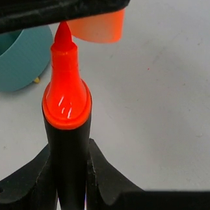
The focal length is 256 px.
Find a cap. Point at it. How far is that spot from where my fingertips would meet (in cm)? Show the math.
Where the fingertips would meet: at (73, 145), depth ≈ 14.9 cm
Cap: at (100, 26), depth ≈ 7.2 cm
Forward = object depth - fingertip depth = 7.2 - 14.9 = -7.7 cm
Right of the fingertips ≈ 1.1 cm
Down from the fingertips ≈ -4.2 cm
Distance = √(forward² + right² + down²) = √((-7.7)² + 1.1² + (-4.2)²) = 8.8 cm
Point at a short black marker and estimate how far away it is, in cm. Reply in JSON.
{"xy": [67, 153], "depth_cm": 9.8}
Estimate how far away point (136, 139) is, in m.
0.322
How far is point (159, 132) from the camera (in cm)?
31.6
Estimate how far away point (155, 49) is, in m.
0.360
